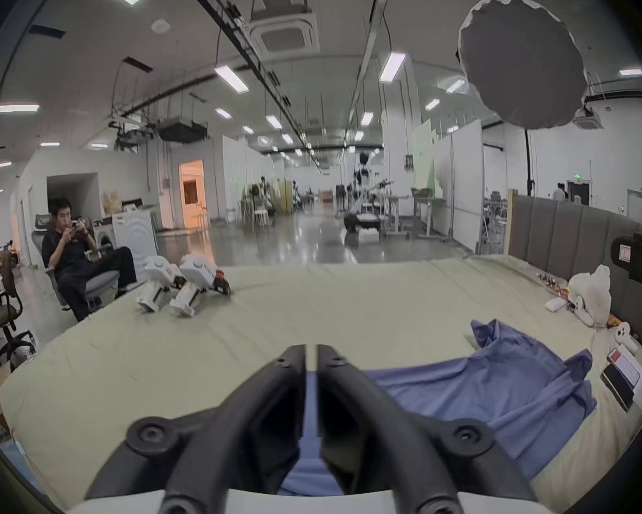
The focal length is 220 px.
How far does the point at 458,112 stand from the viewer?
5136mm

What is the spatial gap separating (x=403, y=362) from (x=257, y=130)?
315.36 inches

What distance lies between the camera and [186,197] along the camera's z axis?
6.120 meters

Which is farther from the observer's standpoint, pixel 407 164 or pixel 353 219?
pixel 407 164

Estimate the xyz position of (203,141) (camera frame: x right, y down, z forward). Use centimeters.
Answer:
(-369.4, -368.0, 562.6)

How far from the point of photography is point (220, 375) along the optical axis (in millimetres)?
372

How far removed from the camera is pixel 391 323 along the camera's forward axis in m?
0.547

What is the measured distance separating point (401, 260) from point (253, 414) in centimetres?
273.5

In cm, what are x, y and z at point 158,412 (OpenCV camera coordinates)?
(-28.9, 28.5, 25.1)

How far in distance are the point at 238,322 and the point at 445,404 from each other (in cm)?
53.9

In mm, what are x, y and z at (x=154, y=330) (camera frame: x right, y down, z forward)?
(-488, 221, 495)

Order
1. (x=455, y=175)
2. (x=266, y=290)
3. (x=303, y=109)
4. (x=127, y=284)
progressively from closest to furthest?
(x=266, y=290) → (x=127, y=284) → (x=455, y=175) → (x=303, y=109)

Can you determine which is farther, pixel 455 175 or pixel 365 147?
pixel 365 147

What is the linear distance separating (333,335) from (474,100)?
853.6 centimetres

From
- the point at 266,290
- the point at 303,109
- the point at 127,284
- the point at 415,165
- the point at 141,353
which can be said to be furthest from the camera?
the point at 303,109

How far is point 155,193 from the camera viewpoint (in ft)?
17.759

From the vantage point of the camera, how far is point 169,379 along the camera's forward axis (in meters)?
0.338

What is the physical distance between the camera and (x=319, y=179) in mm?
6839

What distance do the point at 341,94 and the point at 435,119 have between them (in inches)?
121.42

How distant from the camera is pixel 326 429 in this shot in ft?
0.254

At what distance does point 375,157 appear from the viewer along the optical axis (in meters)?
6.555

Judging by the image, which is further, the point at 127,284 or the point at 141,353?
the point at 127,284

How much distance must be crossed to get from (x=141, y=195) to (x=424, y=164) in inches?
304.76
